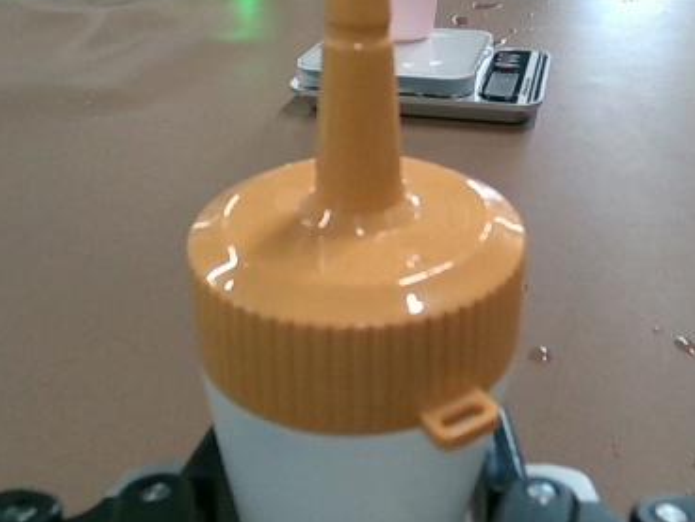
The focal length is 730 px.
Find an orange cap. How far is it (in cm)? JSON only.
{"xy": [358, 272], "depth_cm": 9.5}
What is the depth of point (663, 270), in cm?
38.3
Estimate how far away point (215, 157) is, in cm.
51.2
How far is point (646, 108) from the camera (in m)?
0.59
